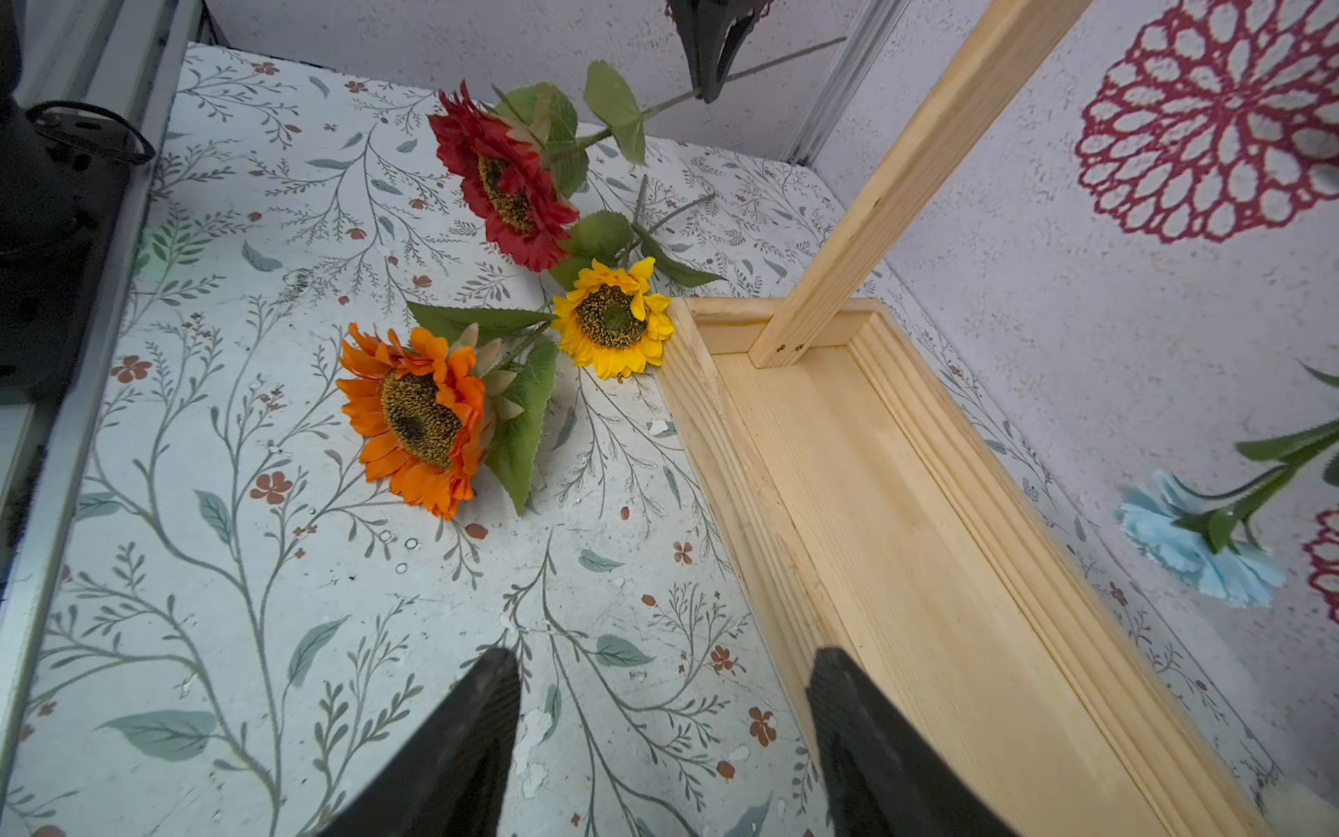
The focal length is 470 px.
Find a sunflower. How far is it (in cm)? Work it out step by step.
Location: (611, 323)
Edge pixels: (553, 324), (664, 313)
Size in the image = √((664 − 553)² + (324 − 313)²) = 112 px
Actual size ≈ 7.8 cm
Distance from the camera = focal length × actual size ÷ size in the image = 470 × 7.8 ÷ 112 = 32.7 cm
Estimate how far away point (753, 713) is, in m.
0.252
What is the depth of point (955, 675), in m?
0.306
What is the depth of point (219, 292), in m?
0.273
